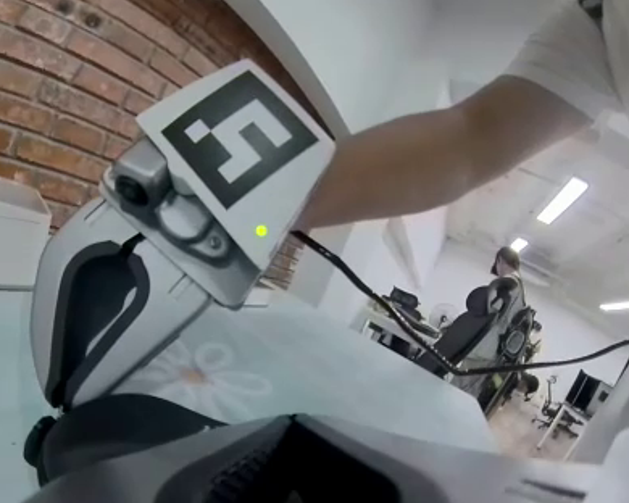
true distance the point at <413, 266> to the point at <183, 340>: 3288 mm
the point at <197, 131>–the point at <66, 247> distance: 103 mm
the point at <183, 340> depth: 235 mm
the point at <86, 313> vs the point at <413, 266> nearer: The point at <86, 313>
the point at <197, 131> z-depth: 116 mm
